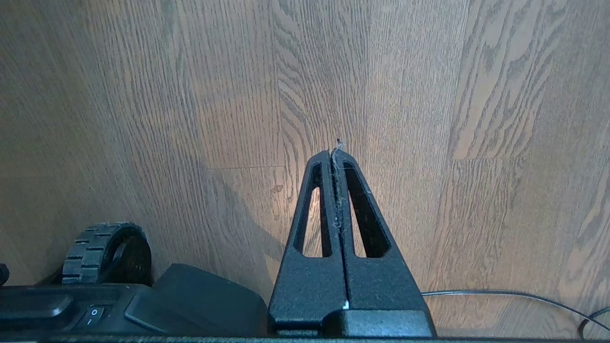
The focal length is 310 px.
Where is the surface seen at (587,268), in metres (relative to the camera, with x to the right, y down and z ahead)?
(0.518, 0.173, 0.559)

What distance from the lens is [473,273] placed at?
1.823 feet

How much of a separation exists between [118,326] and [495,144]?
1.794 feet

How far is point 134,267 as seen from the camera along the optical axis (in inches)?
19.20

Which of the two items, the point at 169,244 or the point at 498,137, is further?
the point at 169,244

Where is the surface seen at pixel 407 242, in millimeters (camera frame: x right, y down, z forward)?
(176, 118, 531)

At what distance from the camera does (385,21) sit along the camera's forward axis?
1.298 ft

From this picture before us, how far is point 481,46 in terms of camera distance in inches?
15.93

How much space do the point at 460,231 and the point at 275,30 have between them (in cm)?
43.5

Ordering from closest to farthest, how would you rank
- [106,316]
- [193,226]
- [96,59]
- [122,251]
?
[106,316], [96,59], [122,251], [193,226]

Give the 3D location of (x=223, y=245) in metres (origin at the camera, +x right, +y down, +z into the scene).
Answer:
(-0.148, 0.128, 0.551)

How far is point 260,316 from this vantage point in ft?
1.705

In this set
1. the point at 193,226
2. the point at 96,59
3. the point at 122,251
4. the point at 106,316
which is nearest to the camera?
the point at 106,316

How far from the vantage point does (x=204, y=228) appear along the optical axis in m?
0.538

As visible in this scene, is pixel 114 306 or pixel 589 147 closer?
pixel 114 306

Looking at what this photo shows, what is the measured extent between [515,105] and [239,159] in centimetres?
41.5

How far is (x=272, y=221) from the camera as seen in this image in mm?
528

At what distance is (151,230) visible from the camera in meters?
0.542

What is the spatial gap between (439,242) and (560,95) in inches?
11.09

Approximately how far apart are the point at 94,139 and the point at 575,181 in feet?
2.512

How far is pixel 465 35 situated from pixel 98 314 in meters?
0.566

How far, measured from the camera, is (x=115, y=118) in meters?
0.460

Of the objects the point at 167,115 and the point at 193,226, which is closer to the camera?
the point at 167,115
